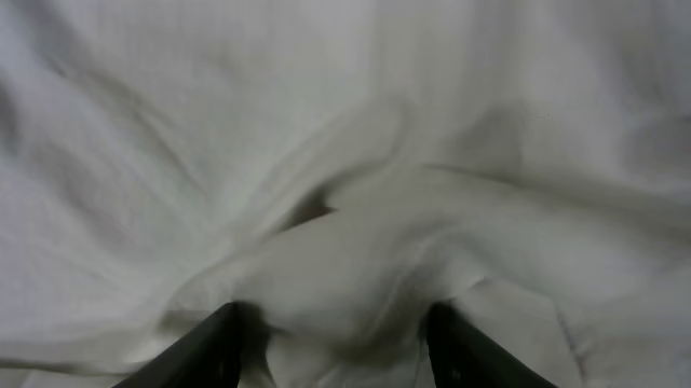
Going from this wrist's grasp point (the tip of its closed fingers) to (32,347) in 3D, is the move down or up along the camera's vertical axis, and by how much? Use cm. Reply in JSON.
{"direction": "down", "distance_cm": 2.8}

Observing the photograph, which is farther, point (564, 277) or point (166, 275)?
point (166, 275)

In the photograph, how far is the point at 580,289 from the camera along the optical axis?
3.92 inches

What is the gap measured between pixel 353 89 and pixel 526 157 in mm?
51

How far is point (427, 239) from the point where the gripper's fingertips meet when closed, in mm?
32

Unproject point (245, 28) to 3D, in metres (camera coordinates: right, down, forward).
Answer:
(-0.028, -0.047, 0.100)

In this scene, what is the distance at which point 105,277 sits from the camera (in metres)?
0.128

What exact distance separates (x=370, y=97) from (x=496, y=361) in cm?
7.0

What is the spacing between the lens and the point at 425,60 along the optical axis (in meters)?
0.094

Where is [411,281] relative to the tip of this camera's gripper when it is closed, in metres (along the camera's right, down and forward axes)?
(0.020, -0.010, 0.003)

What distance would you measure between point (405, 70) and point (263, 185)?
0.177 feet

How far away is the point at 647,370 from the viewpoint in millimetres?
101

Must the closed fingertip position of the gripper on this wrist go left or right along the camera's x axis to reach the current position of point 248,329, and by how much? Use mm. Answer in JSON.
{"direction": "left", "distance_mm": 29}

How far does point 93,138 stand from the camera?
0.116m

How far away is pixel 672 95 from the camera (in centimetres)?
8.6

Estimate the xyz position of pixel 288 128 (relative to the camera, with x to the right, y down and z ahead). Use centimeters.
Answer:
(-1.6, -1.9, 10.4)

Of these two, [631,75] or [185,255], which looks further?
[185,255]

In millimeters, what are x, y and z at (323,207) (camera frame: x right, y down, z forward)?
(-6, 4, 108)

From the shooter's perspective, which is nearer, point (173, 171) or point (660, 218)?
point (660, 218)

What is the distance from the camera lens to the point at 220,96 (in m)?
0.106

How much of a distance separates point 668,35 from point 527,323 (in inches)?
3.21

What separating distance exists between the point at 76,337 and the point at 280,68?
0.434ft

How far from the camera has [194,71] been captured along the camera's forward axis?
0.106m

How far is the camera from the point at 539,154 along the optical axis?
9.4cm
